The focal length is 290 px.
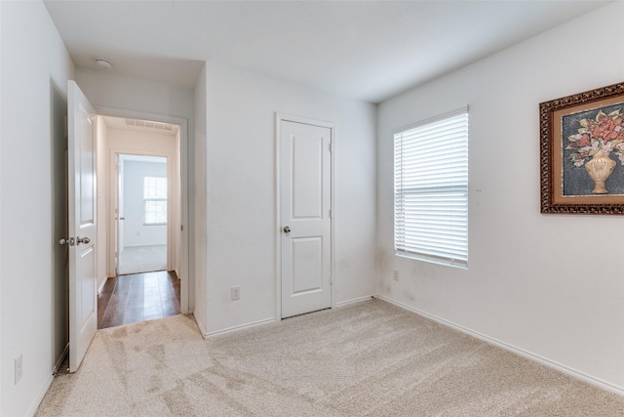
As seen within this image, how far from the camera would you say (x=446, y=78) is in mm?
2807

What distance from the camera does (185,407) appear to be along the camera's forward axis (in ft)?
5.47

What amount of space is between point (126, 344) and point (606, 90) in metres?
3.97

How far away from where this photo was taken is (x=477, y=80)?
2539 mm

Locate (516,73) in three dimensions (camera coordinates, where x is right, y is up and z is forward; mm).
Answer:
(1616, 1064, 2279)

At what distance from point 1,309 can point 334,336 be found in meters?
2.19

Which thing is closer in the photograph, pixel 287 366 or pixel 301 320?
pixel 287 366

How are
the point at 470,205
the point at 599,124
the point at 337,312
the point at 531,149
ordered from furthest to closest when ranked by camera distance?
the point at 337,312
the point at 470,205
the point at 531,149
the point at 599,124

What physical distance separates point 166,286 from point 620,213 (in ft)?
15.8

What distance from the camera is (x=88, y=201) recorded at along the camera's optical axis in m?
2.36

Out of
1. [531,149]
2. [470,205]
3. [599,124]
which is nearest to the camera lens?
[599,124]

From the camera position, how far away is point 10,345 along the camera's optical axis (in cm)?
140

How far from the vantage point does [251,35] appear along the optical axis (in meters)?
2.18

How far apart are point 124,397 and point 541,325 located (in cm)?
289

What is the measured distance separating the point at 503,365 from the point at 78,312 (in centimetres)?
309

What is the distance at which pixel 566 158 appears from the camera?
202 cm

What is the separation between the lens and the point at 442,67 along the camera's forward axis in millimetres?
2660

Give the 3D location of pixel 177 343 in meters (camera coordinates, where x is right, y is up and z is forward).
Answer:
(-1.15, -1.15, 2.47)

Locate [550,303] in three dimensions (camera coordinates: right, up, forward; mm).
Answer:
(1744, -692, 2107)

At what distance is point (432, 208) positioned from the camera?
2.99 meters

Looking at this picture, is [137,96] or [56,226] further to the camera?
[137,96]

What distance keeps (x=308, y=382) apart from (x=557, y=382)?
5.43 feet

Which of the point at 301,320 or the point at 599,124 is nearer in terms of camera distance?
the point at 599,124
